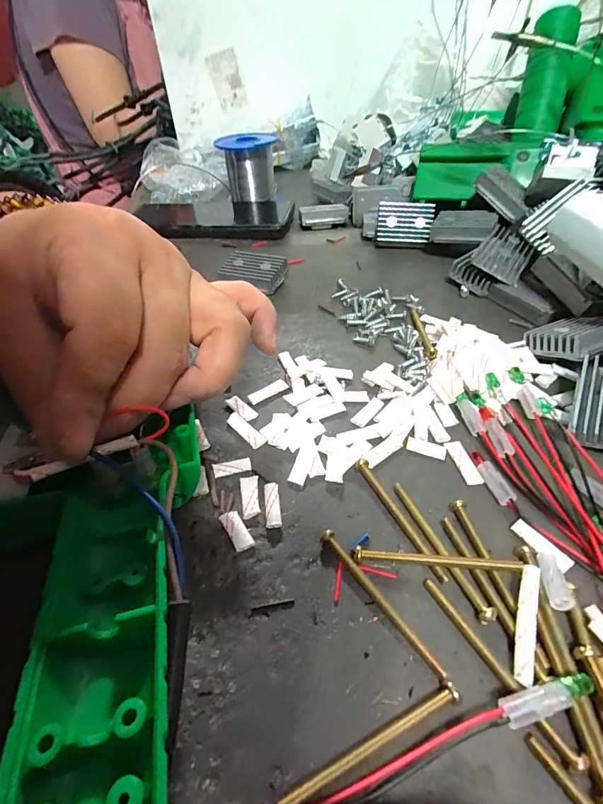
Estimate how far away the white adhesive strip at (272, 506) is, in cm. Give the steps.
Edges: (271, 482), (274, 529)
Actual size ≈ 1.9 cm
Size in the image = √((274 − 271)² + (529 − 482)²) = 47 px
Focal length ≈ 390 px
Distance from the camera = focal length × actual size / size in the image = 390 × 1.9 / 47 = 15.8 cm
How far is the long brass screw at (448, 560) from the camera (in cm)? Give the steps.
Edges: (353, 556), (523, 565)
Actual size ≈ 6.1 cm
Size in the image = √((523 − 353)² + (565 − 556)²) = 170 px
Distance from the camera = focal length × actual size / size in the image = 390 × 6.1 / 170 = 14.0 cm
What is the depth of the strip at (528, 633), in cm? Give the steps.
Edges: (530, 564), (522, 686)
Actual size ≈ 3.9 cm
Size in the image = √((530 − 522)² + (686 − 564)²) = 122 px
Distance from the camera = focal length × actual size / size in the image = 390 × 3.9 / 122 = 12.5 cm
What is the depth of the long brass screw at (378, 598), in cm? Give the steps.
Edges: (323, 533), (447, 685)
Actual size ≈ 6.7 cm
Size in the image = √((447 − 323)² + (685 − 533)²) = 196 px
Distance from the camera = focal length × actual size / size in the image = 390 × 6.7 / 196 = 13.3 cm
